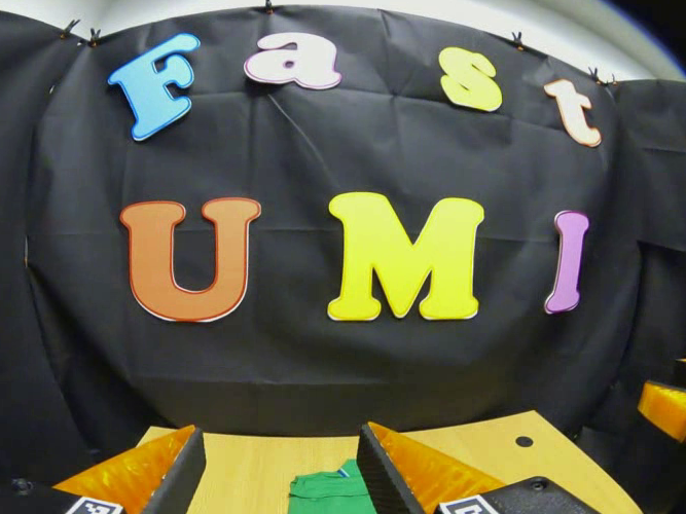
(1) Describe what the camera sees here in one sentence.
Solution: Colorful cut-out letters reading "Fast UMI" are fixed to a black cloth backdrop, with a wooden table, a folded green cloth item and orange-and-black gripper fingers below.
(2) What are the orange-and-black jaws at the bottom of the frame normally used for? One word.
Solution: Gripping
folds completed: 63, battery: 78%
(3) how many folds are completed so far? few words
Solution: 63 folds
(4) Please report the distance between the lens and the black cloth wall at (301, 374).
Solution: 66 cm from the camera.
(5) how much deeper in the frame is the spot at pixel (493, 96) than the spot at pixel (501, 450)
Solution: About 11 cm.
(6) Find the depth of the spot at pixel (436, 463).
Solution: About 10 cm.
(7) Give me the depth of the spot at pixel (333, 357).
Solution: Approximately 66 cm.
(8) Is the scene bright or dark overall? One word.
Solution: Bright
